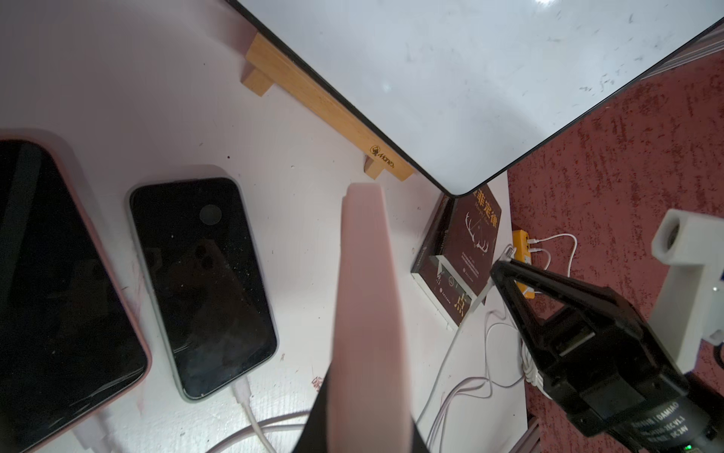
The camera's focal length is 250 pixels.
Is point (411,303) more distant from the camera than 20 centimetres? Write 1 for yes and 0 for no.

1

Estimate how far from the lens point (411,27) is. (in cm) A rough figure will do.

21 centimetres

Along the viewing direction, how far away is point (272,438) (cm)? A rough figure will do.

22 centimetres

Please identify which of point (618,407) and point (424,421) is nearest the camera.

Point (618,407)

